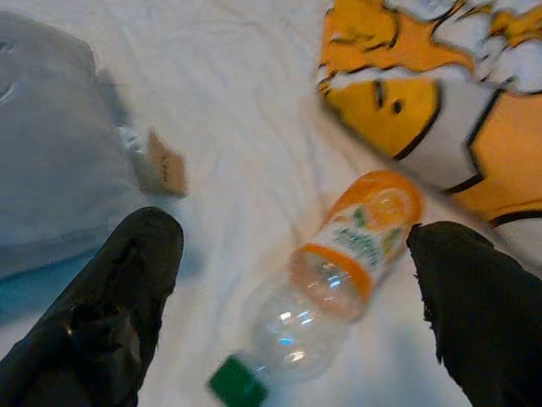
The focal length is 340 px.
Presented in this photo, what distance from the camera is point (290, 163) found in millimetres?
312

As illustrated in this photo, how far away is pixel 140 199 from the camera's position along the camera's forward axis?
0.23 meters

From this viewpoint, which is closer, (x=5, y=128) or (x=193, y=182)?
(x=5, y=128)

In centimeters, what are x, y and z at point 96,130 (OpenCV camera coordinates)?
(-11.7, -4.7, 22.9)

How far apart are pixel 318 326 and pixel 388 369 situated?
49 millimetres

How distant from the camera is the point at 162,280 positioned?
0.08 metres

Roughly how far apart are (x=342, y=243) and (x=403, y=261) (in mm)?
57

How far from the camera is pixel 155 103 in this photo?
0.37 metres

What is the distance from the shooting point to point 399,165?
11.57 inches

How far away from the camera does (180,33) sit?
1.489 ft

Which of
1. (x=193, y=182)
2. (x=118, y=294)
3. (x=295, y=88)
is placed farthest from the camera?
(x=295, y=88)

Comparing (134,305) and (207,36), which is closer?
(134,305)

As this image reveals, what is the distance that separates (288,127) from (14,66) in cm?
21.9

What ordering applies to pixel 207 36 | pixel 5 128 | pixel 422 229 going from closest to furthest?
pixel 422 229, pixel 5 128, pixel 207 36

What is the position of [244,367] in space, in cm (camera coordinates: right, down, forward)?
(-1.6, 9.5, 19.5)

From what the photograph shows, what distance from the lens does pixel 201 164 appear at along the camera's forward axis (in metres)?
0.31

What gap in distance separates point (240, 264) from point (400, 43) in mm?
247

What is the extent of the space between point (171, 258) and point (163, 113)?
11.89 inches

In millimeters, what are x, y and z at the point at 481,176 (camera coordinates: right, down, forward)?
(139, -16, 226)

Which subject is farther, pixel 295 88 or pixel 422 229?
pixel 295 88

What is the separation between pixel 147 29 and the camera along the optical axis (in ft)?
1.51

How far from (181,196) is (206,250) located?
0.06 metres

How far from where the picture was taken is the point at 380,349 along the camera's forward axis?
0.715 ft
